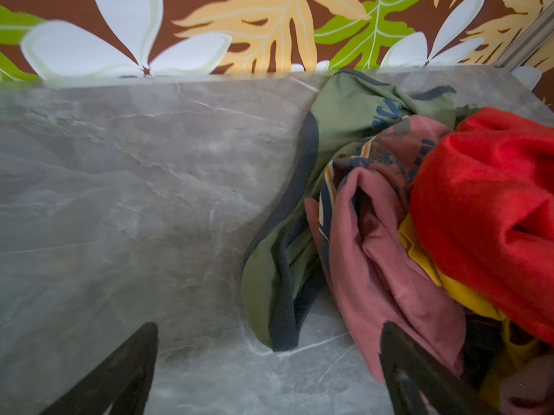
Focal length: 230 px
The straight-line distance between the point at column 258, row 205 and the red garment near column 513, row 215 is 17.5 cm.
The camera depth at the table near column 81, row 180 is 20.3 cm.
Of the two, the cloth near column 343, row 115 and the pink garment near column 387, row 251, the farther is the cloth.
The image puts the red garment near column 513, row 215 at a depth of 10.2 cm.
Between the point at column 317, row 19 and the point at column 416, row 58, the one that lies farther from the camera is the point at column 416, row 58.
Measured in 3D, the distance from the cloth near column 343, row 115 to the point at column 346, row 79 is 7.1 cm.
